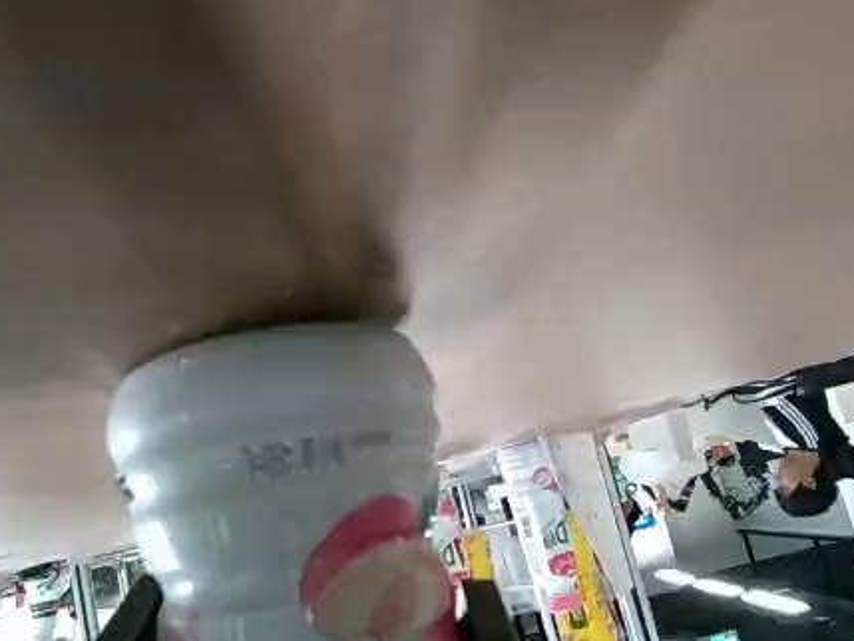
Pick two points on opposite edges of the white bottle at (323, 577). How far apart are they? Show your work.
Actual size ≈ 4.3 cm
Opposite edges: (167, 593), (442, 566)
Size in the image = √((442 - 167)² + (593 - 566)²) = 276 px
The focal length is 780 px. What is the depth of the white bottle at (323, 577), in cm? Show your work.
Depth = focal length × actual size / size in the image = 780 × 4.3 / 276 = 12.2 cm
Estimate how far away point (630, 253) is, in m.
0.138
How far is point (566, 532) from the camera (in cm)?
88.9
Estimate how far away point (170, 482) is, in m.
0.116
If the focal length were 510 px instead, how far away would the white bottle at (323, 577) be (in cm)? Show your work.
Depth = focal length × actual size / size in the image = 510 × 4.3 / 276 = 7.9 cm
